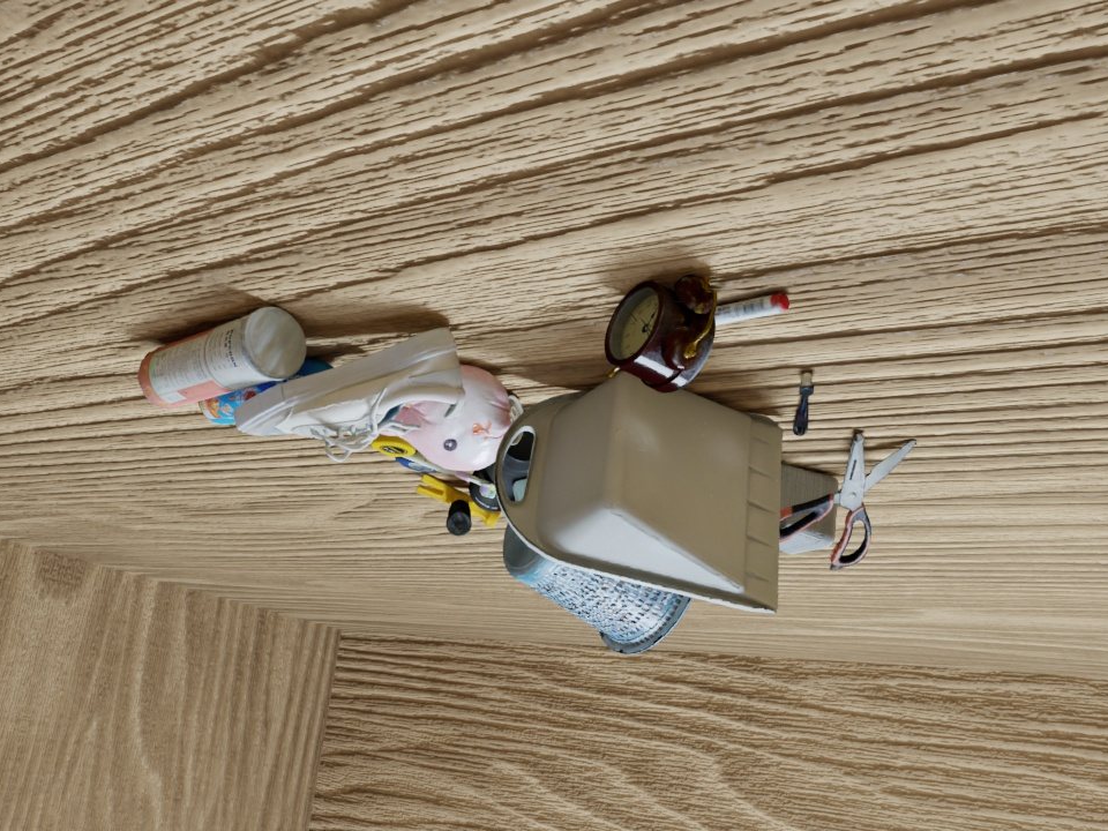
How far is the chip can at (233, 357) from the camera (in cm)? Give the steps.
Edges: (138, 377), (304, 334)
Real span across the view ≈ 17.5 cm
Span in the image = √((304 - 138)² + (377 - 334)²) = 171 px
Focal length ≈ 1060 px
Distance from the camera = focal length · real span / span in the image = 1060 · 17.5 / 171 = 108.5 cm
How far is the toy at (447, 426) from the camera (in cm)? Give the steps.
Edges: (398, 408), (494, 461)
Real span across the view ≈ 11.4 cm
Span in the image = √((494 - 398)² + (461 - 408)²) = 110 px
Distance from the camera = focal length · real span / span in the image = 1060 · 11.4 / 110 = 109.9 cm
